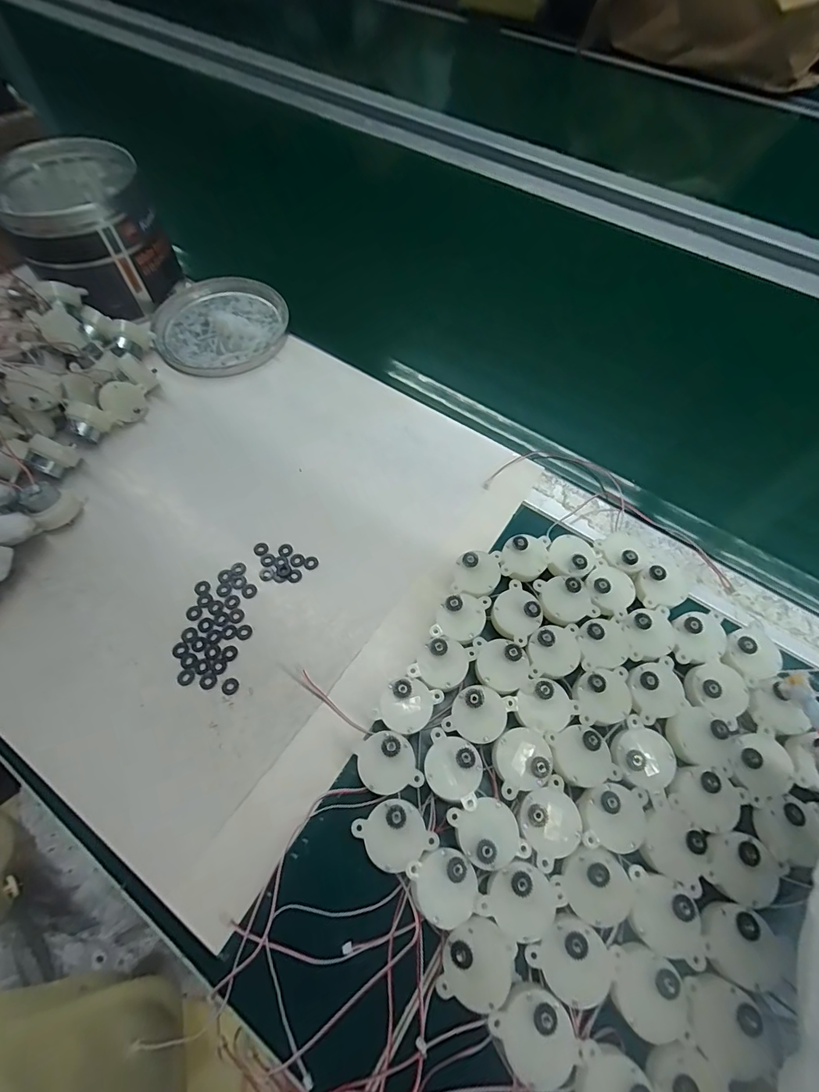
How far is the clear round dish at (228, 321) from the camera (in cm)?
44.4
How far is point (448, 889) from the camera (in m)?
0.215
